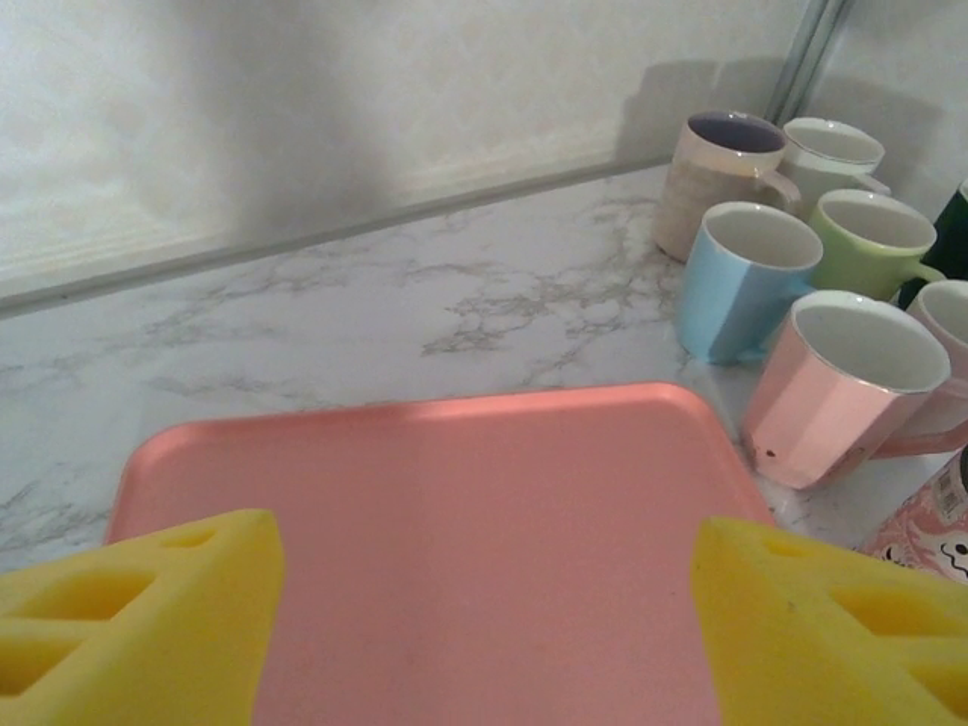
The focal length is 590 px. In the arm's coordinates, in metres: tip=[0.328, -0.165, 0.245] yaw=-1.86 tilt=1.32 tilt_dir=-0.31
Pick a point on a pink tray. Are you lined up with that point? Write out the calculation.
Pink tray: at (489, 551)
Where the gripper would land, going straight down: below the picture
Error right in the picture ≈ 0.015 m
Error up in the picture ≈ 0.120 m
Picture right, in the arm's axes = (cos(yaw), sin(yaw)) = (cos(-1.86), sin(-1.86)) = (-0.285, -0.958)
Picture up, in the arm's axes = (-sin(yaw), cos(yaw)) = (0.958, -0.285)
Move = error right × picture right + error up × picture up = 0.015 × (-0.285, -0.958) + 0.120 × (0.958, -0.285) = (0.111, -0.049) m
Goal = tip + move = (0.328, -0.165) + (0.111, -0.049) = (0.439, -0.214) m
Length of the move = √(0.111² + (-0.049)²) = 0.121 m
Lined up (within 0.02 m)? 0.121 ≥ 0.02, so no
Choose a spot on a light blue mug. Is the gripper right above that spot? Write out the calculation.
Light blue mug: at (781, 248)
Where the gripper would land, going straight down: below the picture
Error right in the picture ≈ 0.222 m
Error up in the picture ≈ 0.322 m
Picture right, in the arm's axes = (cos(yaw), sin(yaw)) = (cos(-1.86), sin(-1.86)) = (-0.285, -0.958)
Picture up, in the arm's axes = (-sin(yaw), cos(yaw)) = (0.958, -0.285)
Move = error right × picture right + error up × picture up = 0.222 × (-0.285, -0.958) + 0.322 × (0.958, -0.285) = (0.245, -0.304) m
Goal = tip + move = (0.328, -0.165) + (0.245, -0.304) = (0.573, -0.469) m
Length of the move = √(0.245² + (-0.304)²) = 0.390 m
Lined up (within 0.02 m)? 0.390 ≥ 0.02, so no
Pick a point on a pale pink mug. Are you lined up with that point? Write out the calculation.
Pale pink mug: at (814, 386)
Where the gripper would land, going straight down: below the picture
Error right in the picture ≈ 0.185 m
Error up in the picture ≈ 0.175 m
Picture right, in the arm's axes = (cos(yaw), sin(yaw)) = (cos(-1.86), sin(-1.86)) = (-0.285, -0.958)
Picture up, in the arm's axes = (-sin(yaw), cos(yaw)) = (0.958, -0.285)
Move = error right × picture right + error up × picture up = 0.185 × (-0.285, -0.958) + 0.175 × (0.958, -0.285) = (0.115, -0.227) m
Goal = tip + move = (0.328, -0.165) + (0.115, -0.227) = (0.443, -0.392) m
Length of the move = √(0.115² + (-0.227)²) = 0.254 m
Lined up (within 0.02 m)? 0.254 ≥ 0.02, so no
